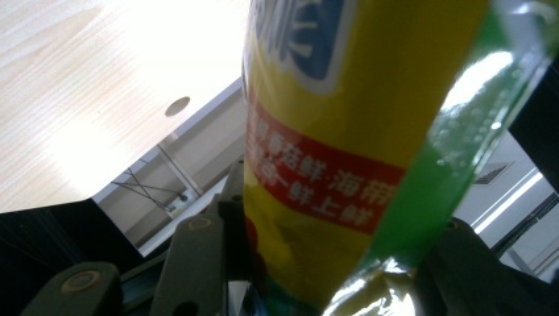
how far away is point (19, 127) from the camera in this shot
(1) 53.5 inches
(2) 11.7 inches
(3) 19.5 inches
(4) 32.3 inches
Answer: (2) 11.7 inches
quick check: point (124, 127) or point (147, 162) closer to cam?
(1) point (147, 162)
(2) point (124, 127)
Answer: (2) point (124, 127)
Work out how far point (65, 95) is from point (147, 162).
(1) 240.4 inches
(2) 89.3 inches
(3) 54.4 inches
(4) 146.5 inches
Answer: (2) 89.3 inches
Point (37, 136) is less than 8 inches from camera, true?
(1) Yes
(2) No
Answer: (2) No
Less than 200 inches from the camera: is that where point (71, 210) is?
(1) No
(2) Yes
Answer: (2) Yes
